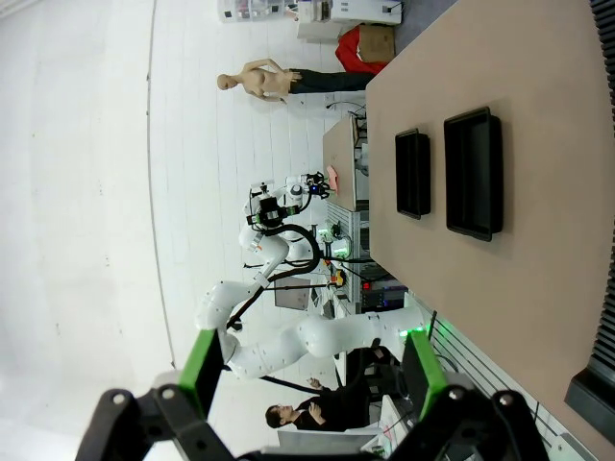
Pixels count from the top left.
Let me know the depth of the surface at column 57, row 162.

Approximately 2.94 m.

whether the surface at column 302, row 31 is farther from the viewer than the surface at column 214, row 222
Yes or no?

no

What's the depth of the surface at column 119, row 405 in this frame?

It's about 0.09 m away.

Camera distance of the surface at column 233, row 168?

I'd say 3.44 m.

